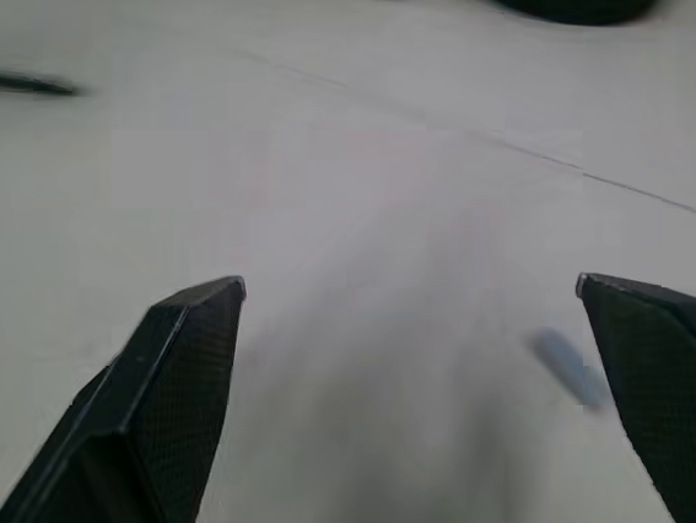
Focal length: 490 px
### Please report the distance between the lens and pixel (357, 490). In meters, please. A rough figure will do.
0.14 meters

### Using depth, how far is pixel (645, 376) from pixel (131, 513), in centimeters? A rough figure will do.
8 centimeters

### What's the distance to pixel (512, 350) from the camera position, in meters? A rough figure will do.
0.19 meters

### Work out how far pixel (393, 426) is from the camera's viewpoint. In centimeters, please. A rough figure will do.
16 centimeters

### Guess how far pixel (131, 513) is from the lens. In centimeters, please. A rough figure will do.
6 centimeters

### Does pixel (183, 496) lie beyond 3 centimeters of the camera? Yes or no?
Yes

